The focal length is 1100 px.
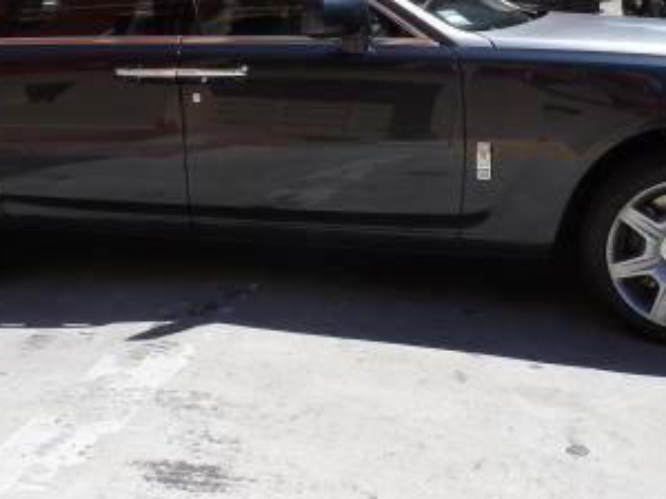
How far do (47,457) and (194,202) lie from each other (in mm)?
1543

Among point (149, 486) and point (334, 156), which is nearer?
point (149, 486)

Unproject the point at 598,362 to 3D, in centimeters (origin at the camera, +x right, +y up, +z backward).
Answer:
(100, -42, -423)

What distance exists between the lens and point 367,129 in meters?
4.48

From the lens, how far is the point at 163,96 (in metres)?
4.73

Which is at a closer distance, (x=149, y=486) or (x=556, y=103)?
(x=149, y=486)

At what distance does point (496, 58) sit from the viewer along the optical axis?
4.32 metres

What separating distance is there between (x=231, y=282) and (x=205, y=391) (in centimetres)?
123

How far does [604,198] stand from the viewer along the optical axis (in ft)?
14.1

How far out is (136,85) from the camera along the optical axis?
15.6 ft

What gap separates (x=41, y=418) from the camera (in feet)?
12.7

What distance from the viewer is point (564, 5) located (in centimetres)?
1832

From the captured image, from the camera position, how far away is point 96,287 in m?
5.29

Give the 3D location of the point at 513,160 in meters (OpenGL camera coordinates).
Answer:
(0.71, 0.35, -4.34)

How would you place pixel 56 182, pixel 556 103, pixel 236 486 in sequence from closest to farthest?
1. pixel 236 486
2. pixel 556 103
3. pixel 56 182

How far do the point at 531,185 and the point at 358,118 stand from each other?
2.45ft

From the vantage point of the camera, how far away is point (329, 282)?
17.0ft

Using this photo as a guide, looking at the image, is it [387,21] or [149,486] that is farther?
[387,21]

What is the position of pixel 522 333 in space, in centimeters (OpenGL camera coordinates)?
(77, -34, -452)

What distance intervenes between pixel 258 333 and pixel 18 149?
145 cm

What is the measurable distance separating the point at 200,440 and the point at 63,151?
5.99 feet

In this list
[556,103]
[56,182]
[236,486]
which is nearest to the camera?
[236,486]

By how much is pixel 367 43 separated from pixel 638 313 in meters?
1.51
